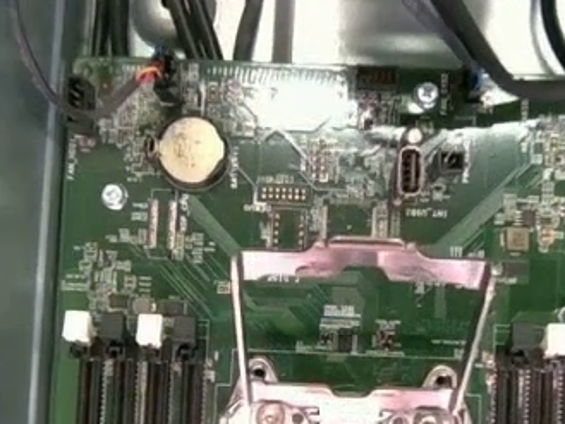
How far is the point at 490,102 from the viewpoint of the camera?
0.212 metres

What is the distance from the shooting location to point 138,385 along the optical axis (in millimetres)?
200

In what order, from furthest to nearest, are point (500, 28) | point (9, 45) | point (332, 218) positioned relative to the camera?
point (500, 28) > point (332, 218) > point (9, 45)

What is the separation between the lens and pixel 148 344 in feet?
0.626

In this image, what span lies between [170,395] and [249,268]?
2.51 inches

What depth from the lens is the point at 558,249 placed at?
0.670 feet

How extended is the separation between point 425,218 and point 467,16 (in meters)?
0.062

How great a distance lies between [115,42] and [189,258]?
7.9 cm

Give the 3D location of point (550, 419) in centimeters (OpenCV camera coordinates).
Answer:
(7.9, 6.1, 19.2)

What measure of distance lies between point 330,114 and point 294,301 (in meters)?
0.059

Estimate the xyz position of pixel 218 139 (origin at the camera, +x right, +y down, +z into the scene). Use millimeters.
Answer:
(-19, -21, 208)

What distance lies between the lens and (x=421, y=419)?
19.2 centimetres

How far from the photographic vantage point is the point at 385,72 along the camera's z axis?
0.214 meters

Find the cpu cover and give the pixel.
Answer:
[363,266]

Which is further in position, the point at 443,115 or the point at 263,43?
the point at 263,43

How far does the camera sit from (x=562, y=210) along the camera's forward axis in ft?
0.677

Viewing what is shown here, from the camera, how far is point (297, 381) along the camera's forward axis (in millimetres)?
201

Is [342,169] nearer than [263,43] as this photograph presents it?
Yes
